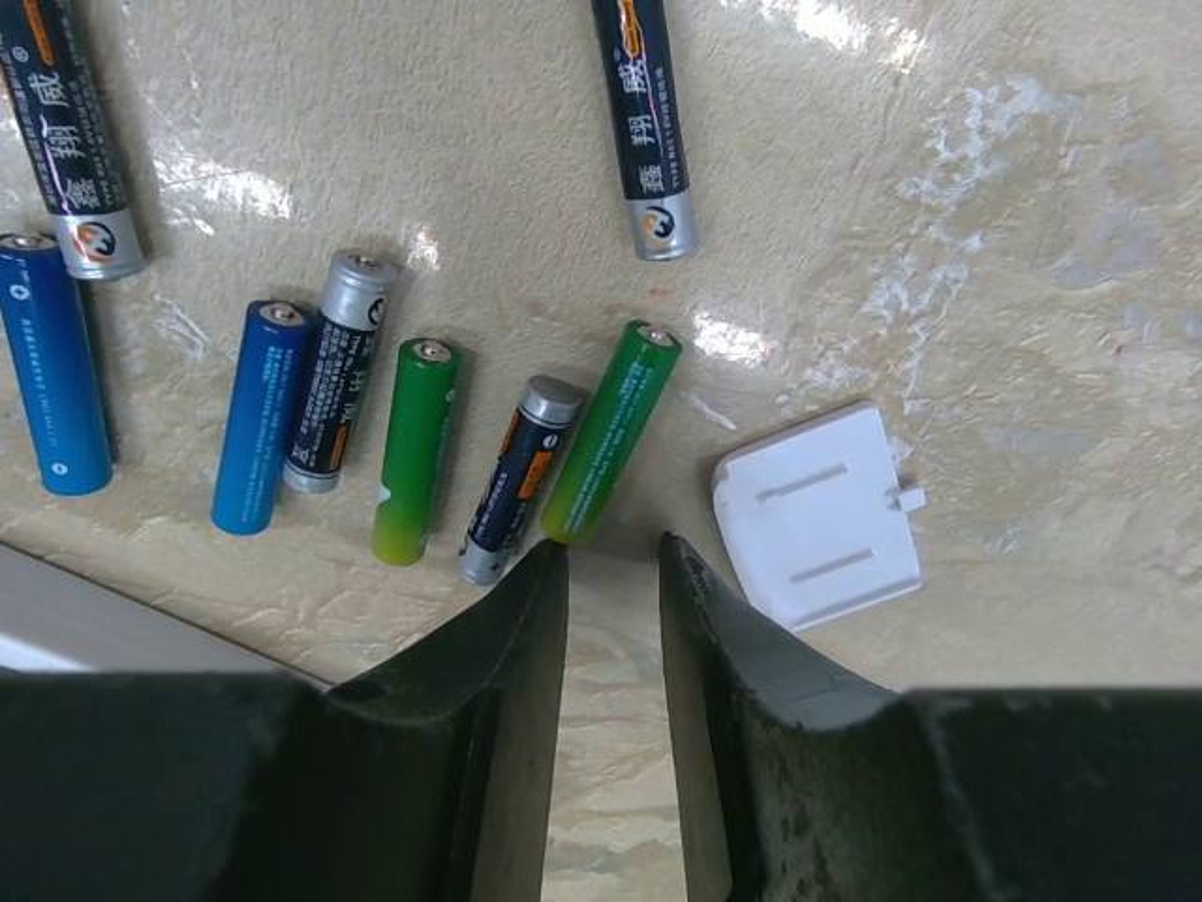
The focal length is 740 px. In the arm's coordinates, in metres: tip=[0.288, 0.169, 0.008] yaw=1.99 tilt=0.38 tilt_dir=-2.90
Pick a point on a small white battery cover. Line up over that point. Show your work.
Small white battery cover: pixel (817, 513)
Going straight down, the gripper lands at: (608, 548)
Error right in the image ~ 0.041 m
Error up in the image ~ 0.009 m
Image right, in the arm's axes = (cos(yaw), sin(yaw)) = (cos(1.99), sin(1.99)) = (-0.407, 0.913)
Image up, in the arm's axes = (-sin(yaw), cos(yaw)) = (-0.913, -0.407)
Move = error right * image right + error up * image up = 0.041 * (-0.407, 0.913) + 0.009 * (-0.913, -0.407) = (-0.025, 0.034) m
New position = tip + move = (0.288, 0.169) + (-0.025, 0.034) = (0.263, 0.203) m
Length of the move = sqrt((-0.025)**2 + 0.034**2) = 0.042 m
Lined up to begin with (within 0.02 m)? 0.042 >= 0.02, so no
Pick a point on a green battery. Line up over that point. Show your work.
Green battery: pixel (609, 433)
Going straight down, the gripper lands at: (608, 548)
Error right in the image ~ 0.000 m
Error up in the image ~ 0.032 m
Image right, in the arm's axes = (cos(yaw), sin(yaw)) = (cos(1.99), sin(1.99)) = (-0.407, 0.913)
Image up, in the arm's axes = (-sin(yaw), cos(yaw)) = (-0.913, -0.407)
Move = error right * image right + error up * image up = 0.000 * (-0.407, 0.913) + 0.032 * (-0.913, -0.407) = (-0.029, -0.013) m
New position = tip + move = (0.288, 0.169) + (-0.029, -0.013) = (0.259, 0.156) m
Length of the move = sqrt((-0.029)**2 + (-0.013)**2) = 0.032 m
Lined up to begin with (within 0.02 m)? 0.032 >= 0.02, so no
